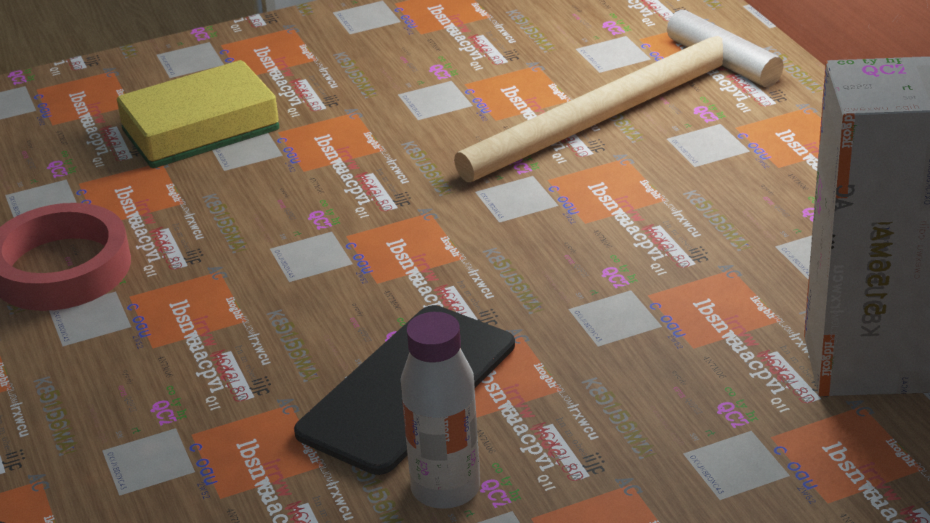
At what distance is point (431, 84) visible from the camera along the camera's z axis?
1.453m

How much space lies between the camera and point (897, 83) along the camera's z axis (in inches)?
39.80

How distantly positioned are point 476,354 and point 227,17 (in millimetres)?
2007

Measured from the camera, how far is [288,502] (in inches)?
41.57

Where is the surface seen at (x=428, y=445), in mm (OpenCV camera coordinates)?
(-21, 107, 1017)

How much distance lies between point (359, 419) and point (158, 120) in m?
0.380

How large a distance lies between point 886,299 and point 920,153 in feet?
0.345

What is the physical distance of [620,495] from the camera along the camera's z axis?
1046mm

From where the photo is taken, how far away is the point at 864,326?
107.5 cm

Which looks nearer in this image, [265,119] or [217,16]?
[265,119]

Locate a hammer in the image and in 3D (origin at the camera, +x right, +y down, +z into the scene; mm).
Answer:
[625, 93], at (127, -133, 1385)

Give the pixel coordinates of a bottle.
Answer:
(439,413)

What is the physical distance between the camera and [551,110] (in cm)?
136.4

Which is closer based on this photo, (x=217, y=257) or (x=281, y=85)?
(x=217, y=257)

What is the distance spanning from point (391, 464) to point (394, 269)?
21.1 centimetres

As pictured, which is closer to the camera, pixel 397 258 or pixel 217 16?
pixel 397 258

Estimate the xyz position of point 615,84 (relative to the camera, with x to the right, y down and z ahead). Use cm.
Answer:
(11.9, -14.0, 138.8)

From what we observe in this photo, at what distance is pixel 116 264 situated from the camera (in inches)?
48.79

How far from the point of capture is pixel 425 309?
119.1cm
